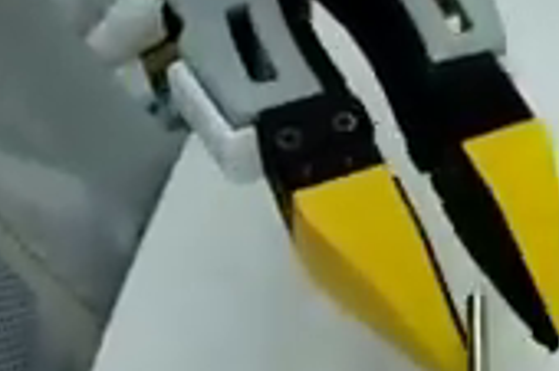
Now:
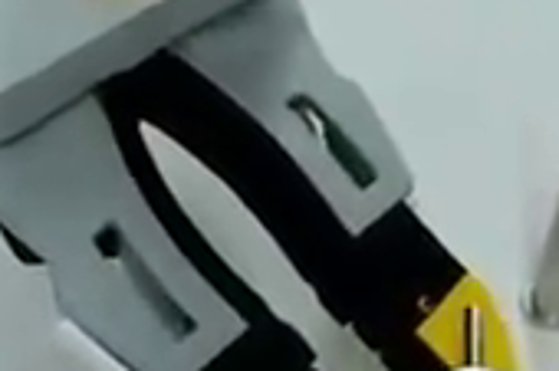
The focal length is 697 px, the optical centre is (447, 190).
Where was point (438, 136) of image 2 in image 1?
out of view
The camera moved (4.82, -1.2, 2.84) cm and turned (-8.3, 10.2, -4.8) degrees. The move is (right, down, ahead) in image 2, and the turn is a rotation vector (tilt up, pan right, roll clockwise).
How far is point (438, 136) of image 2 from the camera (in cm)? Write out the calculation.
Same point in image 1: out of view, so can't triangulate
Depth by eye: about 25.0 cm
